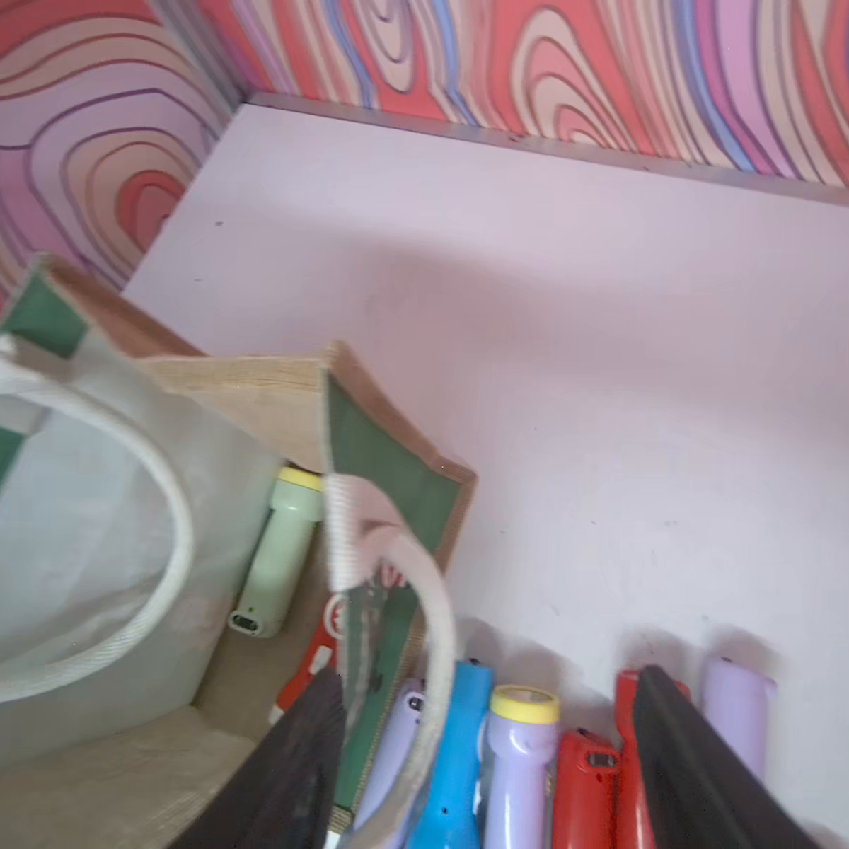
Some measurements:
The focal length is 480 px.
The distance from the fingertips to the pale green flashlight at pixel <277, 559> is 33.2 cm.
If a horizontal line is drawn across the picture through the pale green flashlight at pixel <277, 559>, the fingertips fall below it.
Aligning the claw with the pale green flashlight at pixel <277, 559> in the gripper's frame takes 17.0 cm to the left and 17.0 cm down.
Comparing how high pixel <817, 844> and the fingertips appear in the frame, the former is lower.
